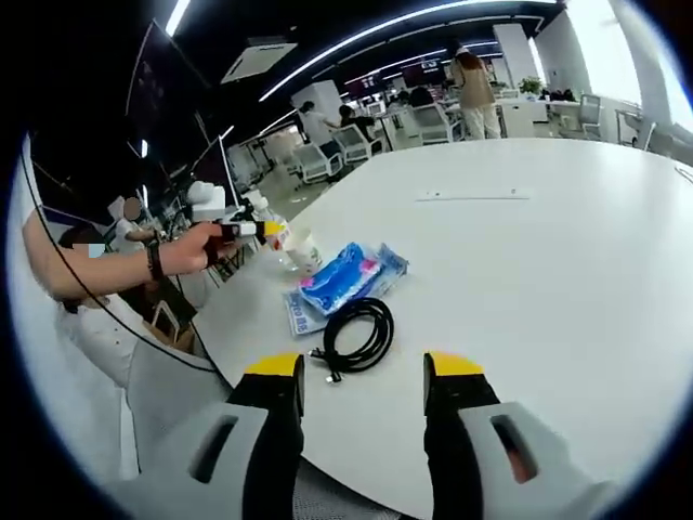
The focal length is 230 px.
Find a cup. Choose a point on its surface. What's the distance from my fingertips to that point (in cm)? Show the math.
Where the fingertips would meet: pixel (376, 345), depth ≈ 12.8 cm
Cup: pixel (304, 259), depth ≈ 43.1 cm
Ahead = object depth - fingertip depth = 43.1 - 12.8 = 30.3 cm
Right of the fingertips ≈ -11.3 cm
Down from the fingertips ≈ -4.1 cm
Straight-line distance = √(ahead² + right² + down²) = √(30.3² + (-11.3)² + (-4.1)²) = 32.6 cm
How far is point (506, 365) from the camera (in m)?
0.182
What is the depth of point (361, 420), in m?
0.196
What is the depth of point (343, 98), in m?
4.982
